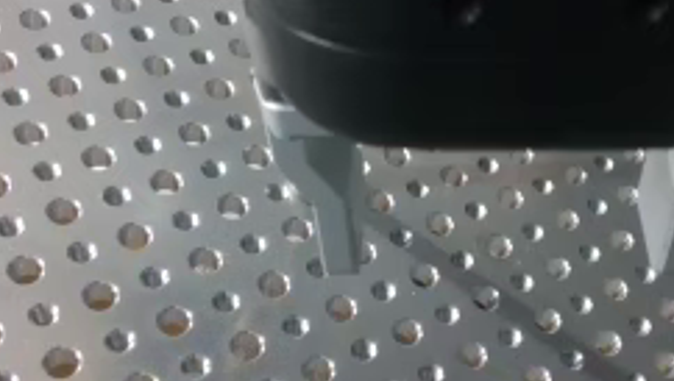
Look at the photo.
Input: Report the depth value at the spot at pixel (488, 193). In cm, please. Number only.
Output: 27.4
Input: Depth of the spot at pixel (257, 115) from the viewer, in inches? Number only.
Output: 10.8
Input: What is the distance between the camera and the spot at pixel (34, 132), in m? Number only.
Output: 0.261
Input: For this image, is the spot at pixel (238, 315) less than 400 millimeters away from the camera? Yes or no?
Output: Yes
